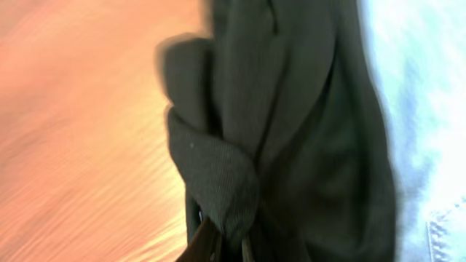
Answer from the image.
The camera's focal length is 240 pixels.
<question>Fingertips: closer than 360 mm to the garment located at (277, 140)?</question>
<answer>yes</answer>
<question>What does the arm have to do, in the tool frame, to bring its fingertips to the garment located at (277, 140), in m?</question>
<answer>Using the gripper's own axes, the move from the fingertips to the garment located at (277, 140) is 0.045 m to the right, 0.034 m down and 0.133 m forward.</answer>
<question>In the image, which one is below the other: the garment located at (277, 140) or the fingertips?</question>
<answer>The fingertips appear below the garment located at (277, 140) in the image.</answer>
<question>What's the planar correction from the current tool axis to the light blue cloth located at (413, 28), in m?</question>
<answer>The sideways and vertical offset from the gripper's axis to the light blue cloth located at (413, 28) is 0.173 m to the right and 0.067 m up.</answer>
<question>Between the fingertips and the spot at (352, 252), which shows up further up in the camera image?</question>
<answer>In the camera image, the fingertips appear further up.</answer>
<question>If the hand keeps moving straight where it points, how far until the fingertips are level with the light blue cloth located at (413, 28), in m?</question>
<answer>I'd say 0.173 m.</answer>
